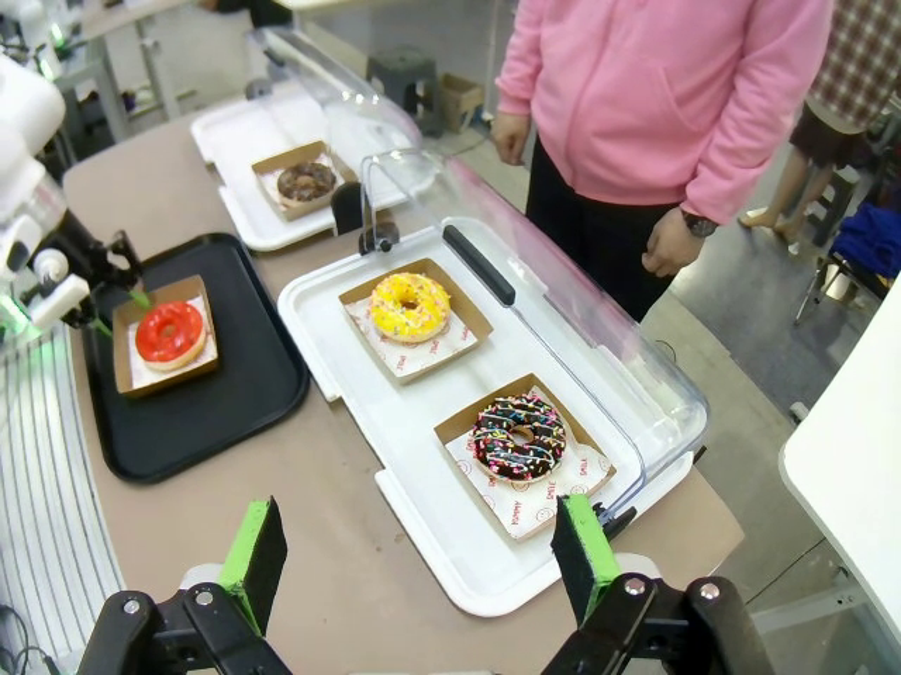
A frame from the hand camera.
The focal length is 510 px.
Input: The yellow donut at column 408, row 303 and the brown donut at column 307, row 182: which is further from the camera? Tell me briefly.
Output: The brown donut sits farther back.
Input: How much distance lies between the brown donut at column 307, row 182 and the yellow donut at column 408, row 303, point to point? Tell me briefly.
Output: Best guess: 29.4 centimeters.
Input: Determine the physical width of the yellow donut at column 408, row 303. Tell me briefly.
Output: That'd be about 9.2 centimeters.
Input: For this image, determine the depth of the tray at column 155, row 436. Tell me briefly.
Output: 51.0 centimeters, roughly.
